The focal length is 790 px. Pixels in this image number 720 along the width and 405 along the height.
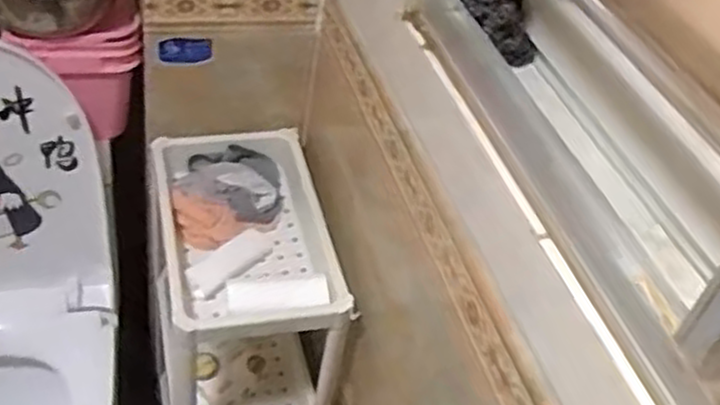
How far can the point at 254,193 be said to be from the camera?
117.1 centimetres

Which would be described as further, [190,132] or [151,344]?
[151,344]

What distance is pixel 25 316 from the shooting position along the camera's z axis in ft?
4.278

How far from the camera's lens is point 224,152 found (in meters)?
1.232

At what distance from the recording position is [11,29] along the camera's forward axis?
1.073 meters

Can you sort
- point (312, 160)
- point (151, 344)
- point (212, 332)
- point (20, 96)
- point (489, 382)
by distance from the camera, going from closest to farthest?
point (489, 382) → point (212, 332) → point (20, 96) → point (312, 160) → point (151, 344)

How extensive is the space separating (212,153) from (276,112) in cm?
12.1

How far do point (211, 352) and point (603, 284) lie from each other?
0.860m

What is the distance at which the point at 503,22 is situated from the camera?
75.4 cm

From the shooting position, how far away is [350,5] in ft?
4.155

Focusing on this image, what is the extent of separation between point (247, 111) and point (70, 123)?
0.884 ft

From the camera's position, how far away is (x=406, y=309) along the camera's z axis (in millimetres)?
951

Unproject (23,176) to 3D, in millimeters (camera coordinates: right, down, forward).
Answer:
(-530, -40, 1203)

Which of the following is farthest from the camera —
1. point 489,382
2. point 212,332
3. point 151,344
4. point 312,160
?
point 151,344

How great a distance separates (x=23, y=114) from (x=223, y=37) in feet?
1.059

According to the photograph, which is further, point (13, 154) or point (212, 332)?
point (13, 154)

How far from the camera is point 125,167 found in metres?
1.401

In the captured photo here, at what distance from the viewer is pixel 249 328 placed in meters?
0.985

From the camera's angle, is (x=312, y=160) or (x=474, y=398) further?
(x=312, y=160)

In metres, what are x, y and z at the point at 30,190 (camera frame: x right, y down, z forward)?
(-0.526, -0.018, 1.223)

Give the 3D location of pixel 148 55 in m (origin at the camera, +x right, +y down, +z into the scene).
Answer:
(-0.309, -0.214, 1.123)

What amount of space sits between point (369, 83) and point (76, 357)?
714 millimetres

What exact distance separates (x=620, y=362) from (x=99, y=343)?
97.7cm
